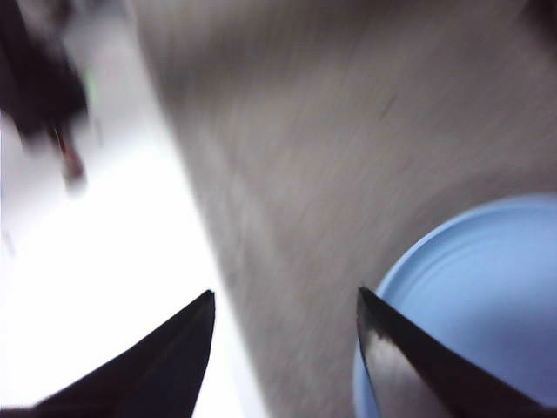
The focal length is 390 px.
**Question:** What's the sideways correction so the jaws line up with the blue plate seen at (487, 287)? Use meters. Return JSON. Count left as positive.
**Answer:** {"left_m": -0.115}

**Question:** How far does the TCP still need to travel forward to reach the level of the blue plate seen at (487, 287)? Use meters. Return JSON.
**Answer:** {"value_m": 0.089}

